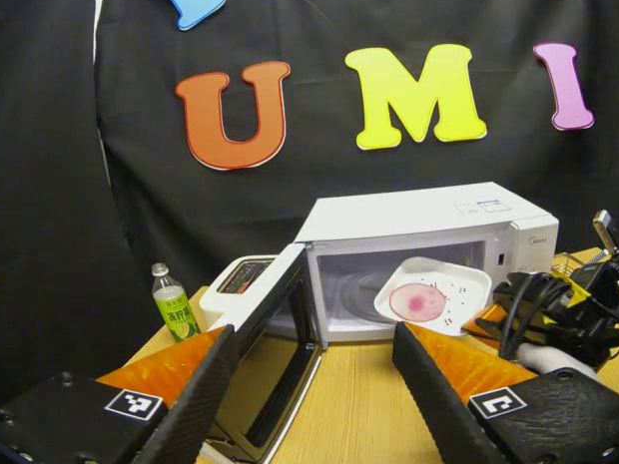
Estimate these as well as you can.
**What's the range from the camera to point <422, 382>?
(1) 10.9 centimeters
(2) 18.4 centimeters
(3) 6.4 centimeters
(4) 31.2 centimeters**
(1)

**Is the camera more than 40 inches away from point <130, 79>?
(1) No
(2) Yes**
(1)

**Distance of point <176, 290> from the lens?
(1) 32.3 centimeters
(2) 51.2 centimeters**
(2)

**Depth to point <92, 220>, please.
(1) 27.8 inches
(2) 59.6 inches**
(1)

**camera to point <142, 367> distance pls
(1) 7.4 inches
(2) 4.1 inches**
(2)

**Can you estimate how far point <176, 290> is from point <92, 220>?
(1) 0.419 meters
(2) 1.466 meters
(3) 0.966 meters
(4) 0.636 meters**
(1)

